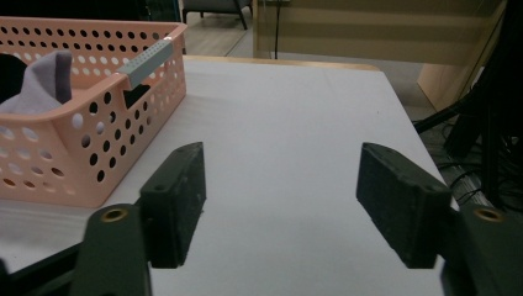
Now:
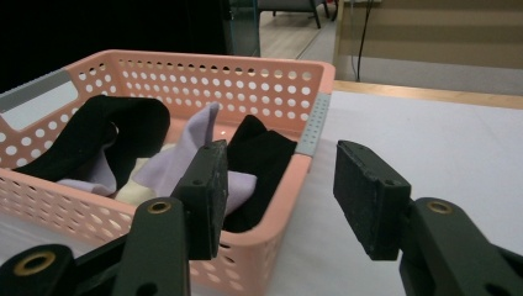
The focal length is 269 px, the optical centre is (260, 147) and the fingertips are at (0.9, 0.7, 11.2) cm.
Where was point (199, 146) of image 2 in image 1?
[48, 89]
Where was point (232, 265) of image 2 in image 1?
[51, 161]
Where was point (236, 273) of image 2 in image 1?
[59, 170]
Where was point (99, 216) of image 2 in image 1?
out of view
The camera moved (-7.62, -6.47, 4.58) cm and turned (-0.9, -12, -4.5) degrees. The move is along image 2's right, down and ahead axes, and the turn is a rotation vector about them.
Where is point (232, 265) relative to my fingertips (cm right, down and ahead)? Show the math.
In image 1: (51, 161)
Lens distortion: small
Corrected for the turn = (51, 161) rotated by (0.9, 12, 4.5) degrees = (129, 143)
Disparity in y = 143 - 265 = -122 px
Pixels from centre = 143 - 147 = -4 px
Depth = (focal length × move down - pixels from centre × move ahead) / disparity = (269 × (-6.47) - (-4) × 4.58) / (-122) = (-1740.43 - (-18.32)) / (-122) = -1722.11 / (-122) = 14.1 cm
Right of the camera = (x - centre x) × depth / focal length = (232 - 260) × 14.1 / 269 = -1.5 cm
Down from the camera = (y - centre y) × depth / focal length = (265 - 147) × 14.1 / 269 = 6.2 cm
From the fingertips = (right, down, depth) - fingertips = (-1.5, 6.2, 14.1) - (0.9, 0.7, 11.2) = (-2.4, 5.5, 2.9) cm
Between the fingers? no
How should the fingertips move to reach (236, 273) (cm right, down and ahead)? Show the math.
In image 1: (59, 170)
Lens distortion: small
Corrected for the turn = (59, 170) rotated by (0.9, 12, 4.5) degrees = (135, 151)
Disparity in y = 151 - 273 = -122 px
Pixels from centre = 151 - 147 = 4 px
Depth = (focal length × move down - pixels from centre × move ahead) / disparity = (269 × (-6.47) - 4 × 4.58) / (-122) = (-1740.43 - 18.32) / (-122) = -1758.75 / (-122) = 14.4 cm
Right of the camera = (x - centre x) × depth / focal length = (236 - 260) × 14.4 / 269 = -1.3 cm
Down from the camera = (y - centre y) × depth / focal length = (273 - 147) × 14.4 / 269 = 6.7 cm
From the fingertips = (right, down, depth) - fingertips = (-1.3, 6.7, 14.4) - (0.9, 0.7, 11.2) = (-2.2, 6.0, 3.2) cm
Between the fingers? no
